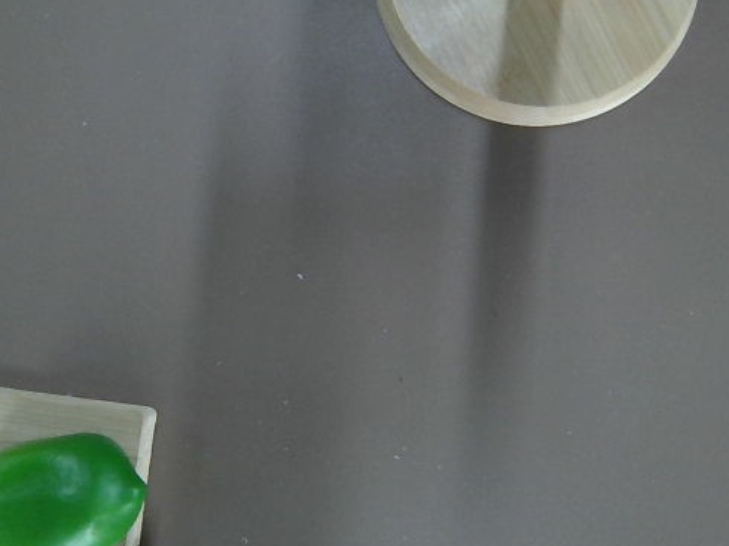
dist the spot at 680,308 to the spot at 311,322? Measure in millimetres. Roughly is fine.
164 millimeters
How far away does the spot at 311,322 sit from the point where this was shot? Measure in millimetres. Roughly is fine.
307 millimeters
Distance of the spot at 579,246 from the lens? Measure in millimetres. Roughly is fine.
312 millimeters
distance camera the spot at 161,209
Measure in millimetres. Roughly is fine.
311 millimeters
I'd like to know the distance between the spot at 217,540 and the spot at 579,246. Measure in millimetres. Roughly is fine.
206 millimeters
Taking depth into account, what's the distance between the spot at 142,264 and the spot at 560,66? Measure in millimetres. Roughly is fine.
206 millimeters
